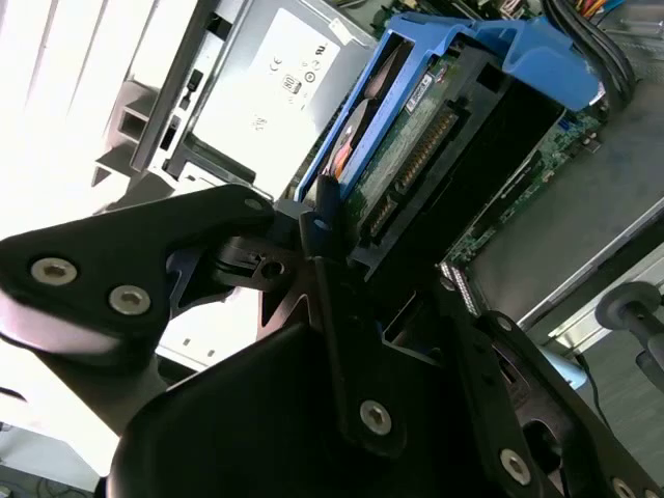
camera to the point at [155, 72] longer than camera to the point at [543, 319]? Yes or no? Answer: yes
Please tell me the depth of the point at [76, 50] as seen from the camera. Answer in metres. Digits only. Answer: 0.401
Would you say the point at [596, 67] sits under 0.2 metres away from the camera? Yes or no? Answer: no
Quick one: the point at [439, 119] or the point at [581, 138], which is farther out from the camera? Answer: point at [581, 138]
